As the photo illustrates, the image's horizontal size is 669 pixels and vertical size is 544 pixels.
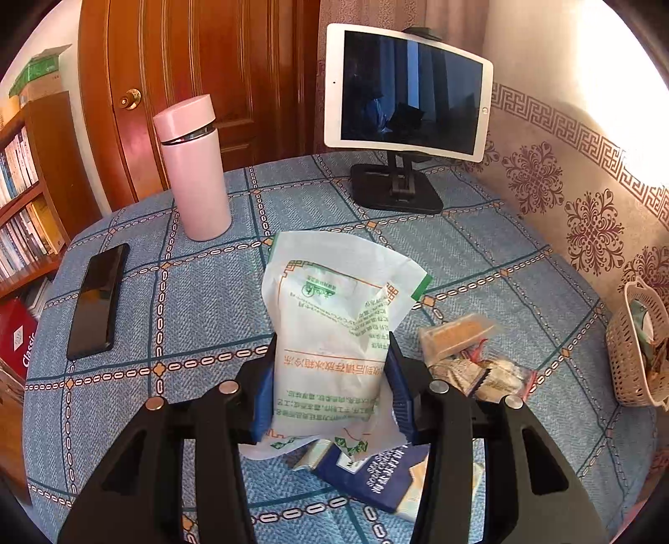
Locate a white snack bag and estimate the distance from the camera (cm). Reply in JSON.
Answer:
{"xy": [335, 327], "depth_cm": 10.0}

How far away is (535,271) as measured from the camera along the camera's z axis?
10.63 inches

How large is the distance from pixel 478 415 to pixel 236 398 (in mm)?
79

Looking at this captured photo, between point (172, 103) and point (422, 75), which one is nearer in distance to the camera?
point (422, 75)

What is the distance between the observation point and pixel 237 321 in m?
0.209

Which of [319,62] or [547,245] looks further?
[319,62]

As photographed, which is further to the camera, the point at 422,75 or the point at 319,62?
the point at 319,62

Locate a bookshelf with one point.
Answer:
[25, 201]

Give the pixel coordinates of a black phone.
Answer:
[98,301]

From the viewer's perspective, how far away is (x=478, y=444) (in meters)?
0.139

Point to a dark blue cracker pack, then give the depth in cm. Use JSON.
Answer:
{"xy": [376, 473], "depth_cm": 12.0}

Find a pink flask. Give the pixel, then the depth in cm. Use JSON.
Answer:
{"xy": [195, 168], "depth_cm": 22.0}

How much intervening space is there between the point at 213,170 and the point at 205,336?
171 mm

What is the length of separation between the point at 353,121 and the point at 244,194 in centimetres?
18.9

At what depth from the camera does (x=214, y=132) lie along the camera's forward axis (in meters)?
0.218

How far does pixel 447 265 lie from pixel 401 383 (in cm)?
22.0

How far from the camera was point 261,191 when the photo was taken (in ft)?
1.187

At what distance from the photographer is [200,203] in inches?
9.83

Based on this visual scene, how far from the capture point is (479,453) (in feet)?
0.438

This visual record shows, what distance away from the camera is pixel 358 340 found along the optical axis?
0.323 ft

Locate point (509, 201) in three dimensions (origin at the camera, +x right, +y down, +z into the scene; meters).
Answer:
(0.344, -0.143, 0.400)

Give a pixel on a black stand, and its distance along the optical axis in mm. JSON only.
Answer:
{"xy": [399, 198], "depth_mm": 345}

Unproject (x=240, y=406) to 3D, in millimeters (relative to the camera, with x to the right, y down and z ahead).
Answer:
(-29, 42, 71)
